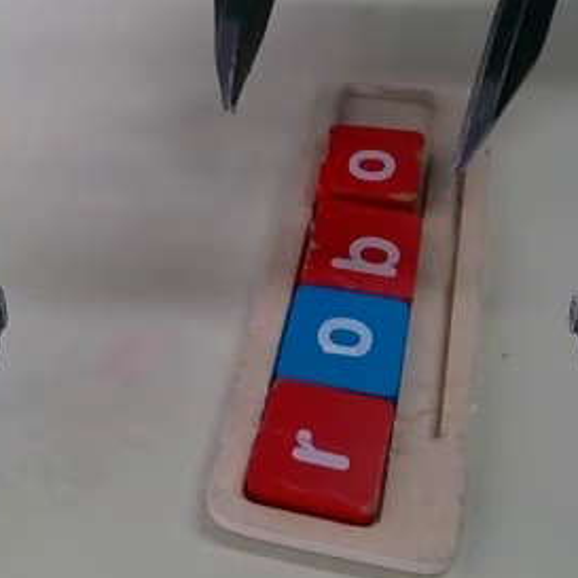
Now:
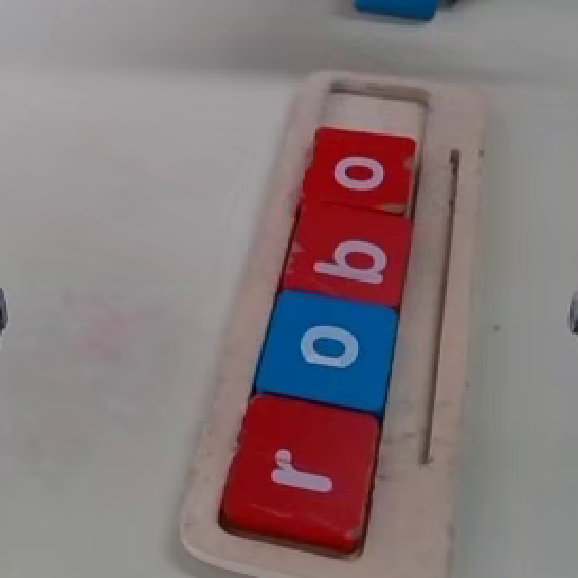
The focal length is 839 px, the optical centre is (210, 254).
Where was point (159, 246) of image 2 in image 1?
[185, 243]
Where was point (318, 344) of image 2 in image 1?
[335, 334]
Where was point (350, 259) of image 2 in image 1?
[365, 254]
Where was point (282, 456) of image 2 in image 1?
[303, 435]
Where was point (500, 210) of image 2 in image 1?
[508, 207]
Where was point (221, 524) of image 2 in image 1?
[246, 495]
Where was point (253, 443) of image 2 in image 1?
[274, 423]
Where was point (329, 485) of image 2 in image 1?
[346, 463]
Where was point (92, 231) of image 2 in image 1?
[121, 230]
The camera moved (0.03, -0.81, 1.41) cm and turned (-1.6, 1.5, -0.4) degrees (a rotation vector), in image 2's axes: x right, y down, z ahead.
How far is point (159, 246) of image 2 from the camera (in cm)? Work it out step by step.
In image 1: (185, 243)
Lens distortion: small
Corrected for the turn = (185, 243) rotated by (1.6, -1.5, 0.4) degrees = (163, 219)
Disparity in y = 219 - 246 = -27 px
Pixels from centre = 219 - 254 = -35 px
Depth = (focal length * move down - pixels from centre * move ahead) / disparity = (839 * (-0.81) - (-35) * 1.41) / (-27) = (-679.59 - (-49.35)) / (-27) = -630.24 / (-27) = 23.3 cm
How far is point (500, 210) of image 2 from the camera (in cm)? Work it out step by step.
In image 1: (508, 207)
Lens distortion: small
Corrected for the turn = (508, 207) rotated by (1.6, -1.5, 0.4) degrees = (484, 186)
Disparity in y = 186 - 210 = -24 px
Pixels from centre = 186 - 254 = -68 px
Depth = (focal length * move down - pixels from centre * move ahead) / disparity = (839 * (-0.81) - (-68) * 1.41) / (-24) = (-679.59 - (-95.88)) / (-24) = -583.71 / (-24) = 24.3 cm
